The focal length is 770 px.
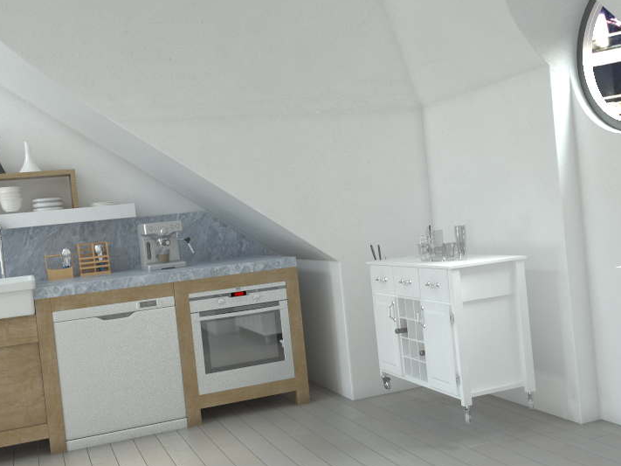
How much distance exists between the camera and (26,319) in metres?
4.51

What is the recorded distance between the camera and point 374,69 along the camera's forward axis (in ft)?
15.8

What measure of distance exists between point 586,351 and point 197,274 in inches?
91.9

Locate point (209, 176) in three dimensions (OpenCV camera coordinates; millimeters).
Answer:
(-611, -344, 4721)

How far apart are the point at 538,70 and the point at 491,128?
0.54 m

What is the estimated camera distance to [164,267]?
5.16m

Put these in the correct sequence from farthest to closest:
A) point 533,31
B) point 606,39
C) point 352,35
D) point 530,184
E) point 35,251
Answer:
1. point 606,39
2. point 35,251
3. point 352,35
4. point 530,184
5. point 533,31

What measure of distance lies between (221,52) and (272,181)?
2.82 feet

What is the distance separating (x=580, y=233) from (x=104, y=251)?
10.7 ft

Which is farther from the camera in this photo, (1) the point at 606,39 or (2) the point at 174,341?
(1) the point at 606,39

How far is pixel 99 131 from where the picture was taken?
506 cm

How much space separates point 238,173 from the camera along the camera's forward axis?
4786mm

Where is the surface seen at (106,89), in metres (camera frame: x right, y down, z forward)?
(-1.16, -0.81, 4.46)

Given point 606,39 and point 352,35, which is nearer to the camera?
point 352,35

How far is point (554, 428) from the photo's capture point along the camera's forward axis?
395 cm

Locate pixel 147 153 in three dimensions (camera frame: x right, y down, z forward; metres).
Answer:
(-1.02, -0.50, 4.92)

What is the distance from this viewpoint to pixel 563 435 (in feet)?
12.5

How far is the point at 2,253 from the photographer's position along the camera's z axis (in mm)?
5110

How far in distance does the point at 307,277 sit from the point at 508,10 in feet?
8.30

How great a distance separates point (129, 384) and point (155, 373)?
162 millimetres

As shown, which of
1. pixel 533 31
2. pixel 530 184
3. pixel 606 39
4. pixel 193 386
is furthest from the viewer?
pixel 606 39

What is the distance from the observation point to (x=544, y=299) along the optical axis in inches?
164

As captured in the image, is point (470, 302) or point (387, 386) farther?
point (387, 386)
